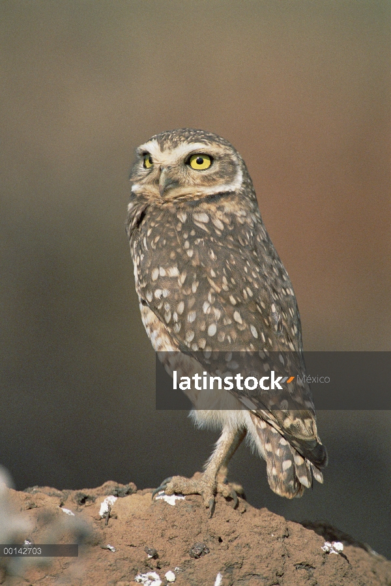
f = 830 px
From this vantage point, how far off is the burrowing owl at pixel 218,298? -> Estimated at 47.0 centimeters.
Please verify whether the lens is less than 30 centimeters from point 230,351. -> No
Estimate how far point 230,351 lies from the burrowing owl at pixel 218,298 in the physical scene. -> Somewhere around 3.2 centimeters.
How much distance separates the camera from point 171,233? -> Roughly 49.0 centimeters.
